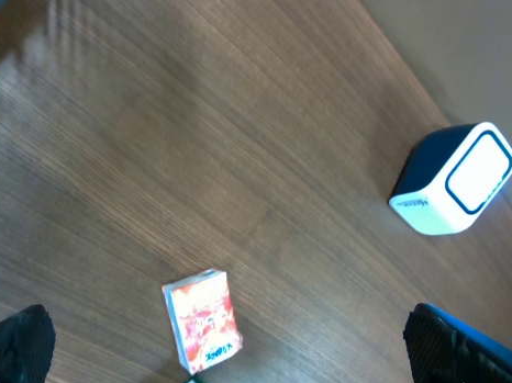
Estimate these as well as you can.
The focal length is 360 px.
Compared with the jaws, the red packet is off to the left.
The distance separating the white barcode scanner from the fingertips is 15.6 inches.
